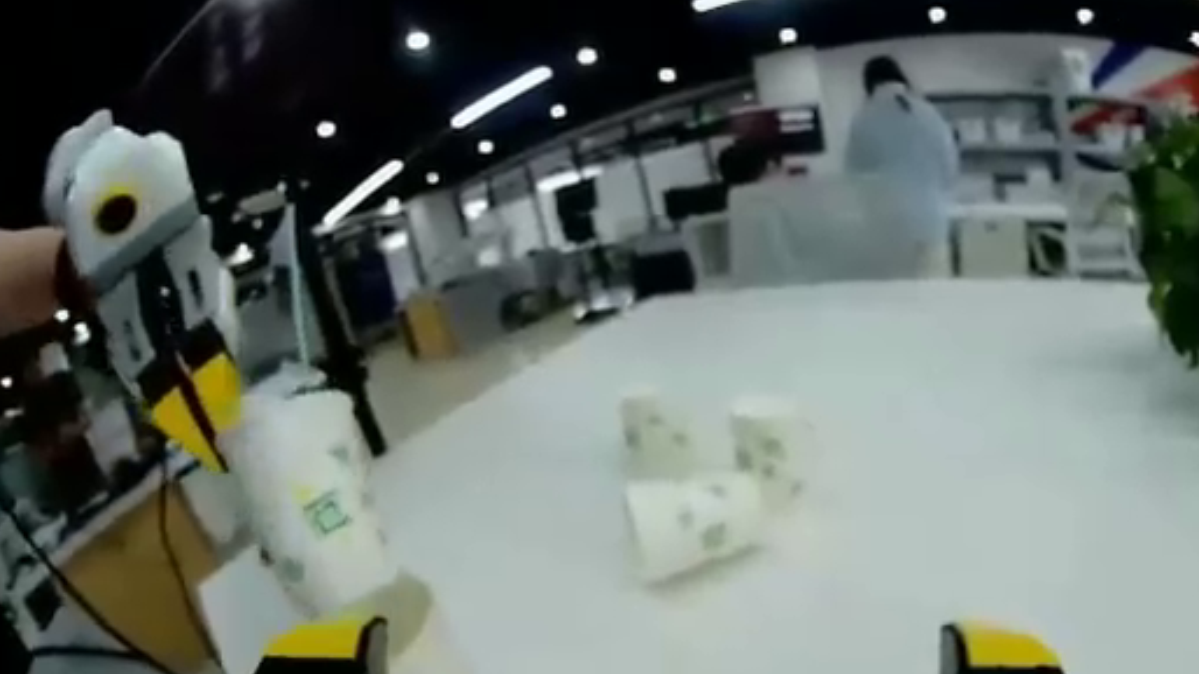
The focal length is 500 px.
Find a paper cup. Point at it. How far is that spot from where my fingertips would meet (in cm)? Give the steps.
Where the fingertips would meet: pixel (698, 610), depth: about 12.8 cm
Paper cup: pixel (691, 523), depth: about 29.2 cm
Ahead = object depth - fingertip depth = 29.2 - 12.8 = 16.4 cm
Right of the fingertips: about 0.9 cm
Down from the fingertips: about 1.4 cm
Total distance = sqrt(ahead^2 + right^2 + down^2) = sqrt(16.4^2 + 0.9^2 + 1.4^2) = 16.5 cm
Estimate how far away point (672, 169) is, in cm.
521.7
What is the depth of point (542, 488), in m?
0.473
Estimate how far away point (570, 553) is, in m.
0.366
